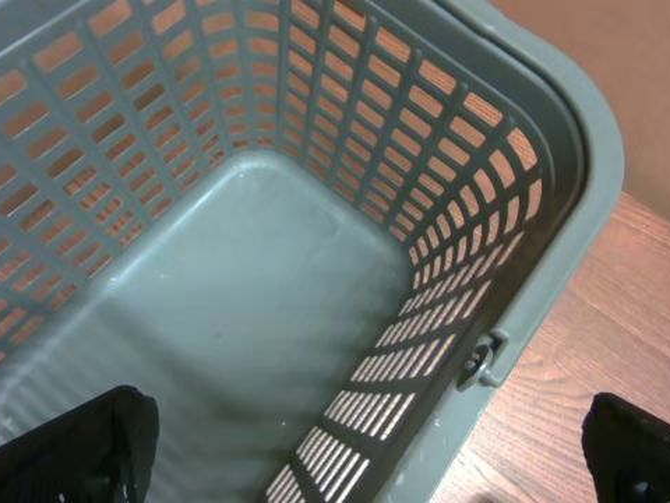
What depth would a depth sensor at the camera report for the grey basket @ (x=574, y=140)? 22 centimeters
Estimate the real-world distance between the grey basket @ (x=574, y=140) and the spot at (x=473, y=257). 11 centimeters
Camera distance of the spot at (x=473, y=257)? 31 centimeters
